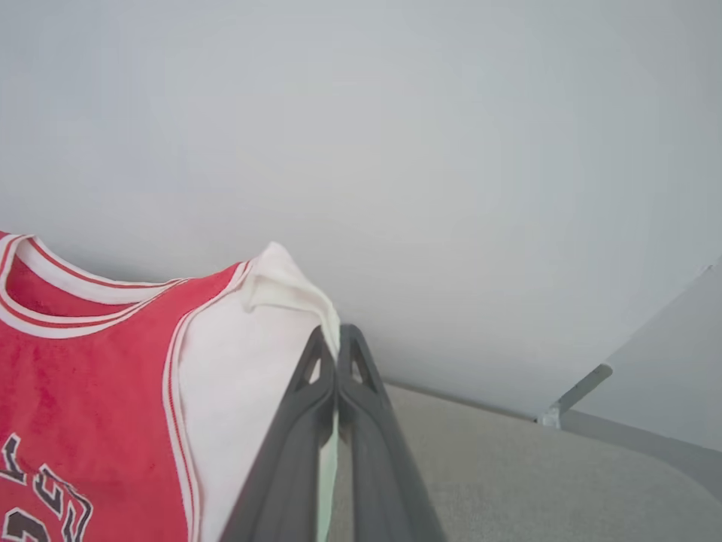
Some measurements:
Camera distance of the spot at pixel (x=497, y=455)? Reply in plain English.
Maybe 40.6 centimeters.
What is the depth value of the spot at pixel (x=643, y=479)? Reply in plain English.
I'd say 41.7 centimeters.
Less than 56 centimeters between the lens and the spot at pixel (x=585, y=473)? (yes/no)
Yes.
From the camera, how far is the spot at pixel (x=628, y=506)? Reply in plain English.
Roughly 39.0 centimeters.
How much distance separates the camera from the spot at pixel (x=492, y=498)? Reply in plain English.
37.0 centimeters from the camera.
